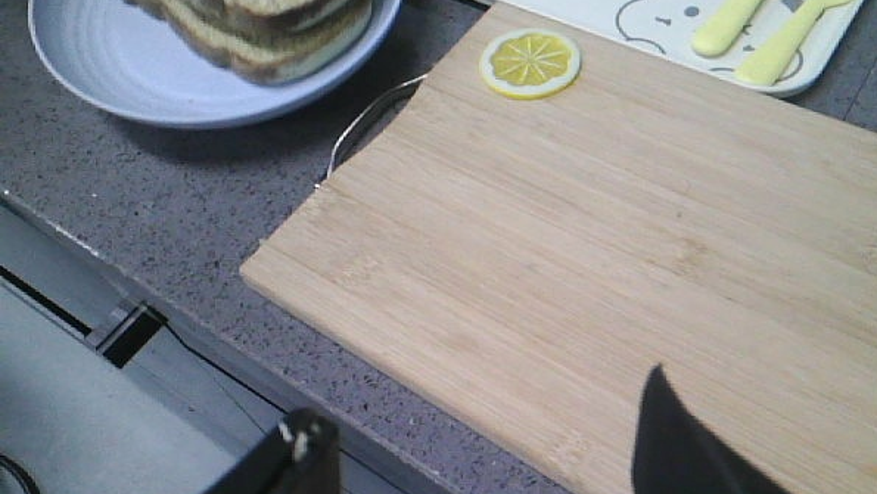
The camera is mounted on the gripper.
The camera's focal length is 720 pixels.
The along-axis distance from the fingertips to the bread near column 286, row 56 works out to 34.9 centimeters.
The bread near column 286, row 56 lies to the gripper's left.
